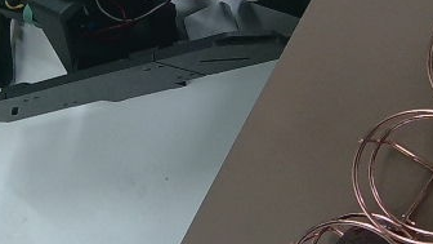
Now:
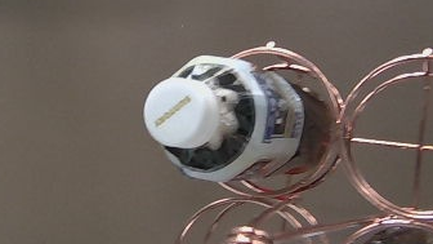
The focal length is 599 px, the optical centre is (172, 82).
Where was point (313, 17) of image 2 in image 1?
out of view
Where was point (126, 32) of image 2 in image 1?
out of view
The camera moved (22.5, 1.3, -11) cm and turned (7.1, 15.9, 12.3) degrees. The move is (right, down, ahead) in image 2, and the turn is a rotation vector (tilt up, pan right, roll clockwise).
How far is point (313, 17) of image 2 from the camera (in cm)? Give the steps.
Match in image 1: out of view, so can't triangulate
Depth by eye ≈ 56.2 cm
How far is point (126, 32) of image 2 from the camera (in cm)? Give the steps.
Match in image 1: out of view, so can't triangulate
Depth by eye ≈ 60.8 cm
